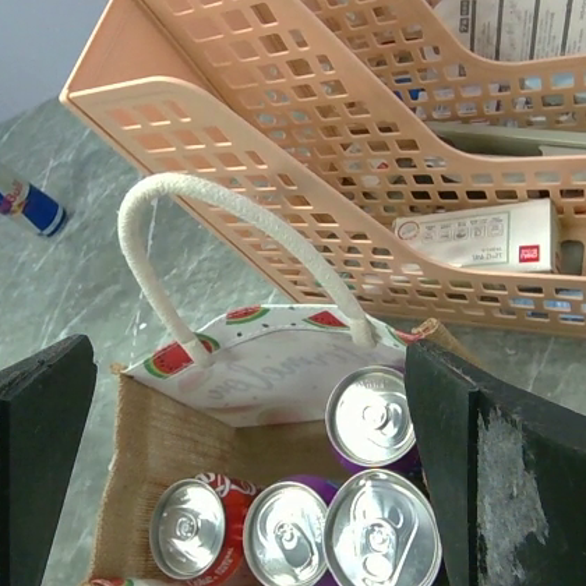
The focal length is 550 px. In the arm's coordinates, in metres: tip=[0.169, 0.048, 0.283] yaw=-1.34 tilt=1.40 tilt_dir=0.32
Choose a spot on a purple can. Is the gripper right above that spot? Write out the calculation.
Purple can: pixel (285, 518)
Spot straight below the gripper: (470, 478)
Offset right in the image ~ -0.077 m
Offset up in the image ~ -0.029 m
Image right, in the arm's axes = (cos(yaw), sin(yaw)) = (cos(-1.34), sin(-1.34)) = (0.229, -0.973)
Image up, in the arm's axes = (-sin(yaw), cos(yaw)) = (0.973, 0.229)
Move = offset right * image right + offset up * image up = -0.077 * (0.229, -0.973) + (-0.029) * (0.973, 0.229) = (-0.046, 0.068) m
Goal = tip + move = (0.169, 0.048) + (-0.046, 0.068) = (0.123, 0.116) m
Length of the move = sqrt((-0.046)**2 + 0.068**2) = 0.082 m
Lined up (within 0.02 m)? 0.082 >= 0.02, so no
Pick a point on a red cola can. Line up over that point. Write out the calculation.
Red cola can: pixel (196, 536)
Spot straight below the gripper: (470, 478)
Offset right in the image ~ -0.134 m
Offset up in the image ~ -0.036 m
Image right, in the arm's axes = (cos(yaw), sin(yaw)) = (cos(-1.34), sin(-1.34)) = (0.229, -0.973)
Image up, in the arm's axes = (-sin(yaw), cos(yaw)) = (0.973, 0.229)
Move = offset right * image right + offset up * image up = -0.134 * (0.229, -0.973) + (-0.036) * (0.973, 0.229) = (-0.066, 0.122) m
Goal = tip + move = (0.169, 0.048) + (-0.066, 0.122) = (0.103, 0.170) m
Length of the move = sqrt((-0.066)**2 + 0.122**2) = 0.139 m
Lined up to begin with (within 0.02 m)? 0.139 >= 0.02, so no
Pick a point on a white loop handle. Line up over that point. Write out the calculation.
White loop handle: pixel (149, 187)
Spot straight below the gripper: (470, 478)
Offset right in the image ~ -0.074 m
Offset up in the image ~ 0.100 m
Image right, in the arm's axes = (cos(yaw), sin(yaw)) = (cos(-1.34), sin(-1.34)) = (0.229, -0.973)
Image up, in the arm's axes = (-sin(yaw), cos(yaw)) = (0.973, 0.229)
Move = offset right * image right + offset up * image up = -0.074 * (0.229, -0.973) + 0.100 * (0.973, 0.229) = (0.080, 0.095) m
Goal = tip + move = (0.169, 0.048) + (0.080, 0.095) = (0.249, 0.143) m
Length of the move = sqrt(0.080**2 + 0.095**2) = 0.124 m
Lined up to begin with (within 0.02 m)? 0.124 >= 0.02, so no
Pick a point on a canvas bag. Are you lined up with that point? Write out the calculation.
Canvas bag: pixel (229, 399)
Spot straight below the gripper: (470, 478)
Offset right in the image ~ -0.146 m
Offset up in the image ~ 0.057 m
Image right, in the arm's axes = (cos(yaw), sin(yaw)) = (cos(-1.34), sin(-1.34)) = (0.229, -0.973)
Image up, in the arm's axes = (-sin(yaw), cos(yaw)) = (0.973, 0.229)
Move = offset right * image right + offset up * image up = -0.146 * (0.229, -0.973) + 0.057 * (0.973, 0.229) = (0.022, 0.155) m
Goal = tip + move = (0.169, 0.048) + (0.022, 0.155) = (0.191, 0.203) m
Length of the move = sqrt(0.022**2 + 0.155**2) = 0.157 m
Lined up (within 0.02 m)? 0.157 >= 0.02, so no
